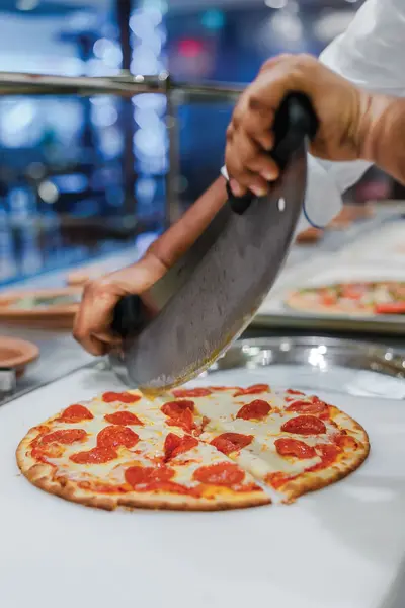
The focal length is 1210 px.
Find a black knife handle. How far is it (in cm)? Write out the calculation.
Position in the image: (285, 138)
Endpoints: (236, 212), (309, 100)
Size in the image = √((309 - 236)² + (212 - 100)²) = 134 px
True size ≈ 10.7 cm
Depth = focal length · true size / size in the image = 1210 · 10.7 / 134 = 96.6 cm
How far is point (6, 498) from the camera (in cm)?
104.5
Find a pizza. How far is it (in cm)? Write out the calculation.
Position in the image: (193, 448)
Endpoints: (17, 457), (367, 442)
Size in the image = √((367 - 17)² + (457 - 442)²) = 350 px
True size ≈ 32.8 cm
Depth = focal length · true size / size in the image = 1210 · 32.8 / 350 = 113.4 cm
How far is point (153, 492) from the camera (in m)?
1.043
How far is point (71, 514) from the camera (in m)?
1.023
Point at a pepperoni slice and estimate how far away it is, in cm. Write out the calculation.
Position in the image: (220, 474)
Endpoints: (193, 474), (244, 474)
Size in the image = 244 - 193 = 51 px
True size ≈ 4.5 cm
Depth = focal length · true size / size in the image = 1210 · 4.5 / 51 = 106.8 cm
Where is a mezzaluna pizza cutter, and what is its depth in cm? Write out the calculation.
Position in the image: (218, 272)
Endpoints: (137, 387), (317, 122)
Size in the image = √((317 - 137)² + (387 - 122)²) = 320 px
True size ≈ 29.1 cm
Depth = focal length · true size / size in the image = 1210 · 29.1 / 320 = 110.0 cm
